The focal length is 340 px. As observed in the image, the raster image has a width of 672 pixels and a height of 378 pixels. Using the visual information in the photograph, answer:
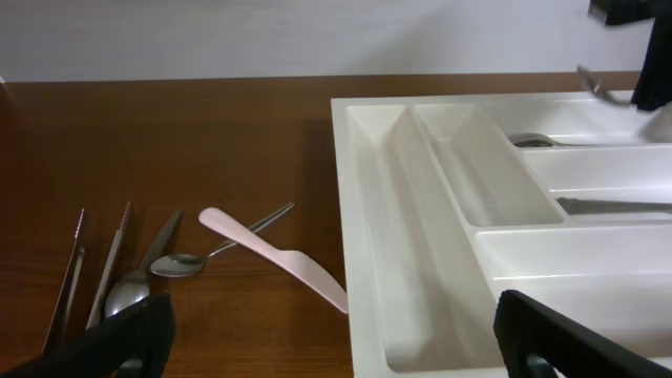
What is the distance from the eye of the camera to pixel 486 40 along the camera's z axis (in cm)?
57.0

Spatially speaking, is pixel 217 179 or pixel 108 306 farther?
pixel 217 179

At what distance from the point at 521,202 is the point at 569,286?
7.9 centimetres

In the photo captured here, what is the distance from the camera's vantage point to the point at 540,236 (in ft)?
0.84

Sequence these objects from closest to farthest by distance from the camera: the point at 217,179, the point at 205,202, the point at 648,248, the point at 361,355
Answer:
the point at 361,355
the point at 648,248
the point at 205,202
the point at 217,179

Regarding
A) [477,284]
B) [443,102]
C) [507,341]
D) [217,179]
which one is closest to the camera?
[507,341]

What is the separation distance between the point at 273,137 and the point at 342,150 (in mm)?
149

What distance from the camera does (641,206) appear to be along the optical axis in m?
0.34

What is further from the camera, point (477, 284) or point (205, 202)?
point (205, 202)

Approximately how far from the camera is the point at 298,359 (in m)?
0.23

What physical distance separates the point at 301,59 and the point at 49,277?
0.46 meters

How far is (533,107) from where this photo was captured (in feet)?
1.36

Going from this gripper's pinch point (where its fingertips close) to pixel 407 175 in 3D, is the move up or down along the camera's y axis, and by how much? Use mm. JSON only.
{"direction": "up", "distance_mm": 49}

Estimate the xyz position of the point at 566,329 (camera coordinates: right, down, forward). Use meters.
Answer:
(0.047, 0.028, 0.069)

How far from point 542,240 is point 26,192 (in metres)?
0.51

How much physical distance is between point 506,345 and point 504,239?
184 mm

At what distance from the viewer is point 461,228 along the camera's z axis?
0.851 ft

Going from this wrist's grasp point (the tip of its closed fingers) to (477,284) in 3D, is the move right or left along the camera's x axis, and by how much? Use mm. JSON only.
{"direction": "right", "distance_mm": 97}

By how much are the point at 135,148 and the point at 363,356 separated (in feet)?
1.30

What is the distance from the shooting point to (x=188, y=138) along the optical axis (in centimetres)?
45.0

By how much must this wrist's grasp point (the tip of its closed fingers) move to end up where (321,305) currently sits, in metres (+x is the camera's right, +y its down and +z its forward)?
(-0.011, 0.056, 0.169)

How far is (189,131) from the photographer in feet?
1.51

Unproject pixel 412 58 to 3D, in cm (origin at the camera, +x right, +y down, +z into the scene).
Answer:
(12.9, -22.7, 58.6)

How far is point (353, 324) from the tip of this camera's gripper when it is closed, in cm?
10.8

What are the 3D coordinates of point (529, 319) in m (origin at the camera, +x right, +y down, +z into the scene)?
(0.045, 0.031, 0.079)

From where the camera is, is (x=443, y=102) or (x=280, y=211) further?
(x=443, y=102)

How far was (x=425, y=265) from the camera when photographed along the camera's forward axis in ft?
0.96
